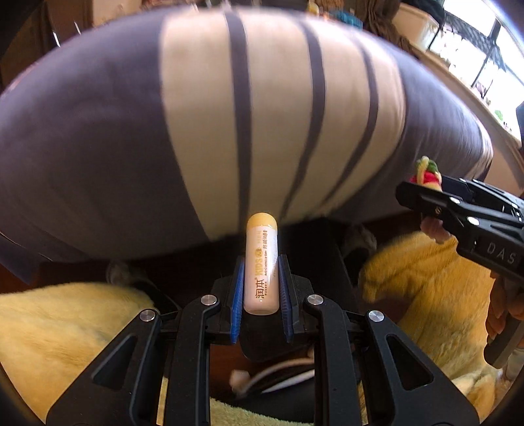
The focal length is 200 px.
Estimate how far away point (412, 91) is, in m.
0.12
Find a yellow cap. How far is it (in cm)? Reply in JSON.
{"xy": [262, 220], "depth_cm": 11.7}
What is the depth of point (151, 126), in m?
0.10
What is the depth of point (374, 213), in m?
0.29
